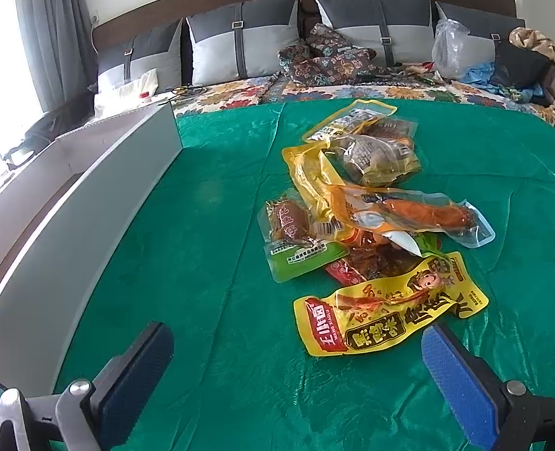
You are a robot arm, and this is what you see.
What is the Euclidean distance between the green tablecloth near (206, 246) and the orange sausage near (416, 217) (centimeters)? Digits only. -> 21.9
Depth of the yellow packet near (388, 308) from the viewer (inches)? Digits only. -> 8.0
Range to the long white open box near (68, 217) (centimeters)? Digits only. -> 25.9
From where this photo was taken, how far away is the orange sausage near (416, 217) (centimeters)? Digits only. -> 26.5
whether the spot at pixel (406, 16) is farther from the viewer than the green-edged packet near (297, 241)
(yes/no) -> yes
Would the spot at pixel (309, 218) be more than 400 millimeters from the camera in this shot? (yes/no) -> no
